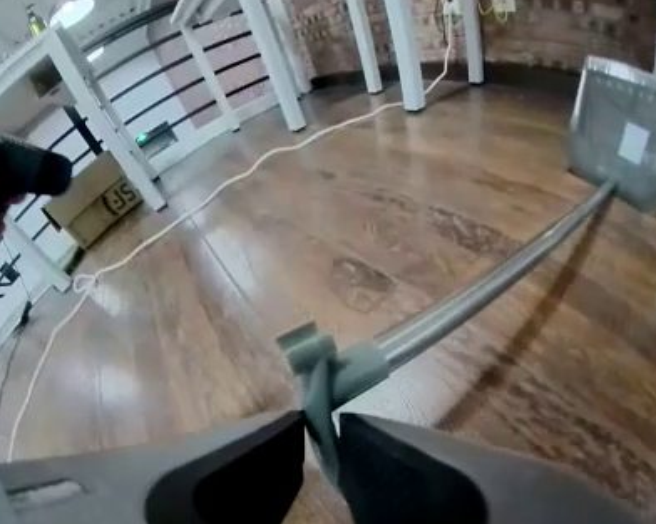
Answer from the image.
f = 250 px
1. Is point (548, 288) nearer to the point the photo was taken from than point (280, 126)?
yes
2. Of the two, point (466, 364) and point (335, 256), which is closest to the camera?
point (466, 364)
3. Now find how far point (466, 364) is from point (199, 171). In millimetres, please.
about 1192 mm
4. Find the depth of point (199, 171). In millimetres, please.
about 1038 mm
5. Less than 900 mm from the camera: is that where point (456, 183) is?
yes
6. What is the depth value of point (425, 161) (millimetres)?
about 524 mm
